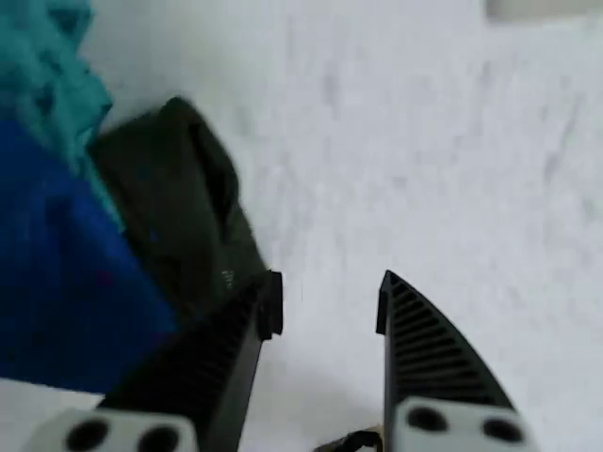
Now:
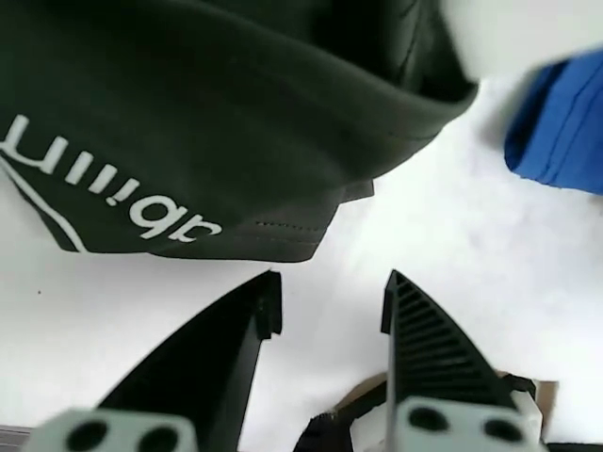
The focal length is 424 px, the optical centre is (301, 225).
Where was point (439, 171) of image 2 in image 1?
[315, 311]
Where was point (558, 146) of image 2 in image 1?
hidden
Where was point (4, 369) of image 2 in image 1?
out of view
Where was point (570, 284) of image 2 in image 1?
hidden
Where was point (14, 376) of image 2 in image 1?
out of view
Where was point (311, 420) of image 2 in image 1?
out of view
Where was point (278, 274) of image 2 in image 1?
on the gripper
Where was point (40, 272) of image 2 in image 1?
[58, 396]
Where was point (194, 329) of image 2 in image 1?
on the gripper
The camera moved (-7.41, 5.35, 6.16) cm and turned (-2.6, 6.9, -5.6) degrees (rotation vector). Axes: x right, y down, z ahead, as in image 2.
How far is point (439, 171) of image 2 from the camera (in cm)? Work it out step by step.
In image 1: (315, 311)
Lens distortion: small
Corrected for the turn = (315, 311) rotated by (2.6, -6.9, 5.6) degrees = (256, 290)
Parallax in x = 256 − 439 = -183 px
Pixels from centre = 256 − 301 = -45 px
Depth = (focal length × move right − pixels from centre × move ahead) ÷ parallax = (424 × (-7.41) − (-45) × 6.16) ÷ (-183) = (-3141.84 − (-277.2)) ÷ (-183) = -2864.64 ÷ (-183) = 15.7 cm
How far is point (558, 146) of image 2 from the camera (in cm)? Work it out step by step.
In image 1: hidden, so can't triangulate
Depth ≈ 14.7 cm
